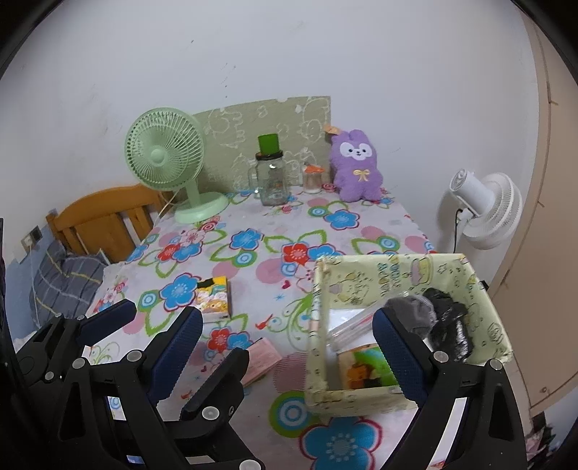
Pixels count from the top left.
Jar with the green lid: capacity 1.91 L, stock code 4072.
Prompt: Does the pink tissue pack near [262, 358] appear closer to the camera than the yellow cartoon tissue pack near [215, 298] in this picture?
Response: Yep.

Prompt: What's the length of the vector from the pale yellow fabric basket near [408, 278] to the purple plush bunny near [356, 166]?
Response: 38.6 centimetres.

Prompt: For this image, determine the depth of the point near [415, 311].
Response: 18.4 centimetres.

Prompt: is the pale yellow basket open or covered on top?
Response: open

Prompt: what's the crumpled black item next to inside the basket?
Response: It's next to a bunched-up grey item.

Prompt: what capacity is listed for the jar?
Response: 1.91 L

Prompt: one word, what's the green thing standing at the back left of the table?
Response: fan

